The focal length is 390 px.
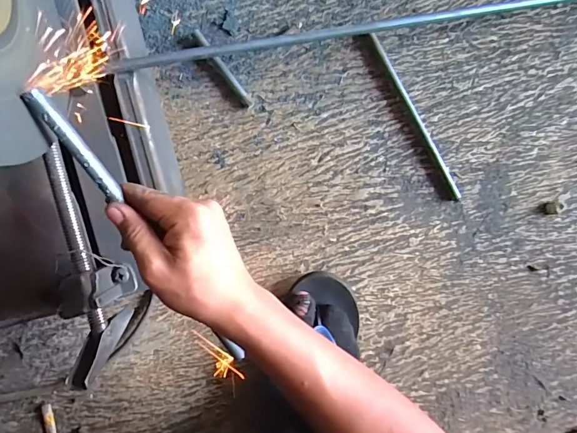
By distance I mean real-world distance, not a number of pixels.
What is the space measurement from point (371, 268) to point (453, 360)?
17.1cm

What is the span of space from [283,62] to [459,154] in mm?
263

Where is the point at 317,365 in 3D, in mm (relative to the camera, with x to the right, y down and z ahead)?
(21, 107, 281)

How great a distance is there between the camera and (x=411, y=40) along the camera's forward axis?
0.513 meters

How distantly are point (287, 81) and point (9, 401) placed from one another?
1.726ft

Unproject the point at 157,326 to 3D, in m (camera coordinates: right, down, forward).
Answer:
(-0.165, 0.139, 0.493)

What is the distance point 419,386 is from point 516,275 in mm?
201

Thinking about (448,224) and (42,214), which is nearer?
(42,214)

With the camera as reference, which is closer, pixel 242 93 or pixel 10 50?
pixel 10 50

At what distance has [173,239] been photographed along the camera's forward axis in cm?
27.0

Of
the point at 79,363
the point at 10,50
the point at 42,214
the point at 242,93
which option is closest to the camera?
the point at 10,50

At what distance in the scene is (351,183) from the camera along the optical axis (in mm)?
512

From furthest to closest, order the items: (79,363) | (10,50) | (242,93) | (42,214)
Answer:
(242,93)
(42,214)
(79,363)
(10,50)

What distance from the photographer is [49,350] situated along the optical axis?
48.1cm

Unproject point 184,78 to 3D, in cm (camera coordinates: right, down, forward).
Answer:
(-13.0, -17.3, 49.0)

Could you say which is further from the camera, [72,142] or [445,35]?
[445,35]

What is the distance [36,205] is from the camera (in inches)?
16.05

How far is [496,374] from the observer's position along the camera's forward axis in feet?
1.750

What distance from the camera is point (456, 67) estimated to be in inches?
20.50

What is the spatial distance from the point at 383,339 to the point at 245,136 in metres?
0.324

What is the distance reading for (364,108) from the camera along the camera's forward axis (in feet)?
1.679

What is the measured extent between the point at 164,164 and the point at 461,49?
16.29 inches

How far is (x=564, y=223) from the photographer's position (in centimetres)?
53.7
